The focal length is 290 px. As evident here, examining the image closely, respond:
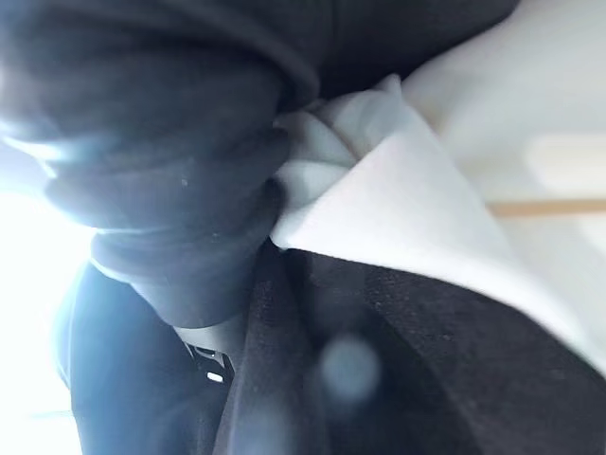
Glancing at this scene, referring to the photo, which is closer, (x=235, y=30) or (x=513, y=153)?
(x=235, y=30)

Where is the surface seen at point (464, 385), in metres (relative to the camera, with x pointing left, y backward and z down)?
(-0.023, -0.039, 0.020)

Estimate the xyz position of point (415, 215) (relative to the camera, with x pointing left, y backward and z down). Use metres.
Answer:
(-0.021, -0.051, -0.004)

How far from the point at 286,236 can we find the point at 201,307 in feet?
0.084

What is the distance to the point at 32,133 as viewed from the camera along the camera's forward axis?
0.036m

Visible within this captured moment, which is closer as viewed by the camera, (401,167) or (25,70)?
(25,70)

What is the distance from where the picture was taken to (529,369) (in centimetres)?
3.8

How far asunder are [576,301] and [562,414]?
2.3 cm

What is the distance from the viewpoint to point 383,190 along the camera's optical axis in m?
0.053

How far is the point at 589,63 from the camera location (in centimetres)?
5.3

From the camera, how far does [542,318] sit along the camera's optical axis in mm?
42

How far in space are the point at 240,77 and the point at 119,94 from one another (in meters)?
0.016

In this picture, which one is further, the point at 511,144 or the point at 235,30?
the point at 511,144

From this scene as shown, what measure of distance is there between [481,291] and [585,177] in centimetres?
3.1

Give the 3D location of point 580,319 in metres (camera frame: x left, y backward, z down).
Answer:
(-0.043, -0.042, 0.012)

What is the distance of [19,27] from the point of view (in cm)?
3.0

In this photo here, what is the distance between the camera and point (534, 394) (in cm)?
3.6

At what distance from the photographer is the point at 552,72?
55 mm

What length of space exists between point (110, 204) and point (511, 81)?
3.06 inches

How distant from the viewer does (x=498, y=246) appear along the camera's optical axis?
0.048 meters
